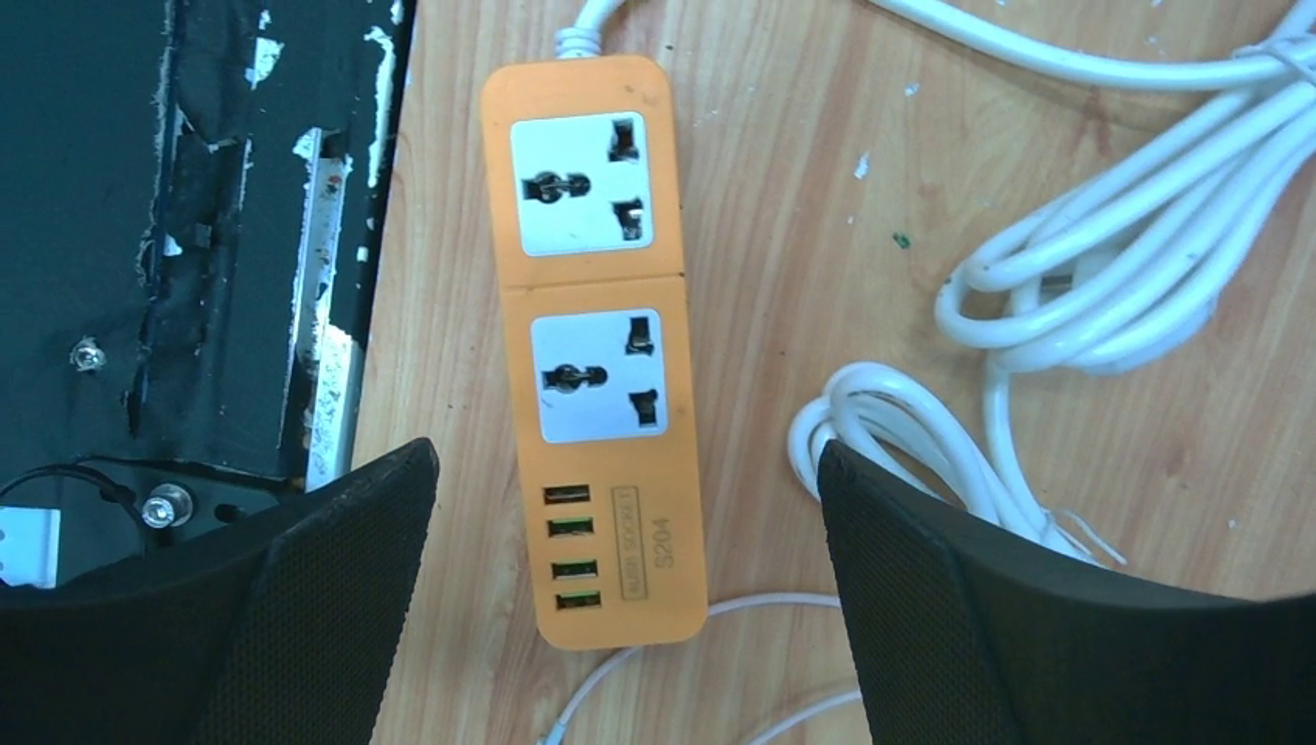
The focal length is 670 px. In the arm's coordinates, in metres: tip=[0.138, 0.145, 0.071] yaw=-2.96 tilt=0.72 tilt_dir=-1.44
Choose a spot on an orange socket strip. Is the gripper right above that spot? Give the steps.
Orange socket strip: at (578, 112)
Going straight down, the gripper lands at: (624, 425)
Gap right in the image ≈ -0.011 m
Gap up in the image ≈ 0.080 m
Image right, in the arm's axes = (cos(yaw), sin(yaw)) = (cos(-2.96), sin(-2.96)) = (-0.984, -0.181)
Image up, in the arm's axes = (-sin(yaw), cos(yaw)) = (0.181, -0.984)
Move = gap right × image right + gap up × image up = -0.011 × (-0.984, -0.181) + 0.080 × (0.181, -0.984) = (0.025, -0.077) m
Target = tip + move = (0.138, 0.145) + (0.025, -0.077) = (0.163, 0.068) m
Distance to move = √(0.025² + (-0.077)²) = 0.081 m
Lined up (within 0.02 m)? 0.081 ≥ 0.02, so no
